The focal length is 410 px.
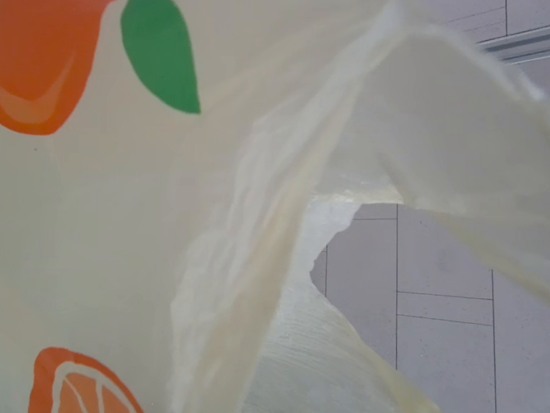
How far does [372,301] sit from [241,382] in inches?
30.07

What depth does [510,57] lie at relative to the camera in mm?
751

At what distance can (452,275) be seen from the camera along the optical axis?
2.509 feet

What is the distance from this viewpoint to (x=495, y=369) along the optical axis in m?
0.734

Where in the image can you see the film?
[34, 231]

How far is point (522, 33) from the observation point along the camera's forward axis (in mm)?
735

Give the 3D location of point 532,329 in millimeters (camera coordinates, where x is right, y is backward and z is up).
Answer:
(356, -725, -167)

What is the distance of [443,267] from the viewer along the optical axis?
771mm

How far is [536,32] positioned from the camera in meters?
0.730

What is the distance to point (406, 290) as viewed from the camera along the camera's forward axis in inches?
30.92

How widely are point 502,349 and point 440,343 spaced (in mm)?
78

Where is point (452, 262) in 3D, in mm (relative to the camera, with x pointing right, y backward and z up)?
(270, -768, -84)

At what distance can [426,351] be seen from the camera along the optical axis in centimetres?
76.7
